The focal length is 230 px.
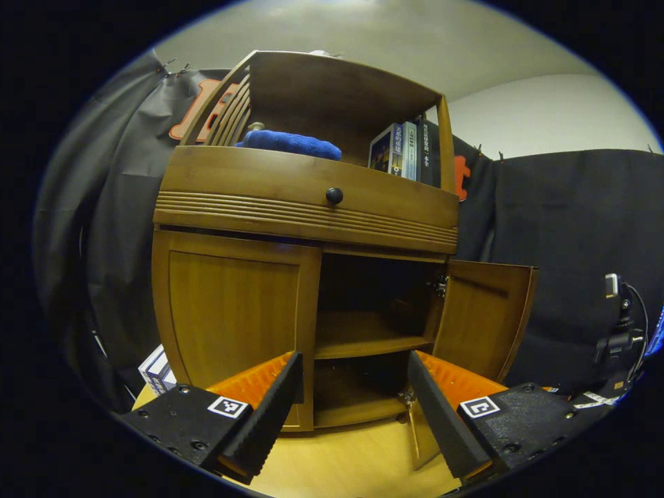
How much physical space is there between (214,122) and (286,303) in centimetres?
50.4

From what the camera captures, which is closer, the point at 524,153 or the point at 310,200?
the point at 310,200

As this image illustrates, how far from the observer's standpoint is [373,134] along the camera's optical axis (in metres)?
0.73

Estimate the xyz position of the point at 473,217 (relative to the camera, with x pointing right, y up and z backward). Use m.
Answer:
(0.671, 0.175, -0.895)

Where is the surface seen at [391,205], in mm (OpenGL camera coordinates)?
(98, 82, -351)

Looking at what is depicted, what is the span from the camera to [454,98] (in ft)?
4.36

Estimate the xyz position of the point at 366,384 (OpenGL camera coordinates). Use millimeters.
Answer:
(102, -517, -606)

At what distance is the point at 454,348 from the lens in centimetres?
32.8

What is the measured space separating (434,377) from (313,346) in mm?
279

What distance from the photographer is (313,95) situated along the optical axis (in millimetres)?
565

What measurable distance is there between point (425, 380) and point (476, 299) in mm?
279

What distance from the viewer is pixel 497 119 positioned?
3.046 feet

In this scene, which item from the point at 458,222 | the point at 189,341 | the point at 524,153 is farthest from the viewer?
the point at 524,153

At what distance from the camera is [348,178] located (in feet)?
1.09

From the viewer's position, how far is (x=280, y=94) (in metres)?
0.56

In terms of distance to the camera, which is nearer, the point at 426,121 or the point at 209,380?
the point at 209,380

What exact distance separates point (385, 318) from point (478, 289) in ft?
1.08

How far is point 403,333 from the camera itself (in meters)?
0.47

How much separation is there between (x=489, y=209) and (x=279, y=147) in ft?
3.35

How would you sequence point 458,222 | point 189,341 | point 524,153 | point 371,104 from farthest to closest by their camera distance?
point 524,153
point 371,104
point 458,222
point 189,341

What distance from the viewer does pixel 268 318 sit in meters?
0.32

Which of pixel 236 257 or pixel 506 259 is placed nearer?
pixel 236 257

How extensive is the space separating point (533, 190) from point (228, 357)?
1269 millimetres
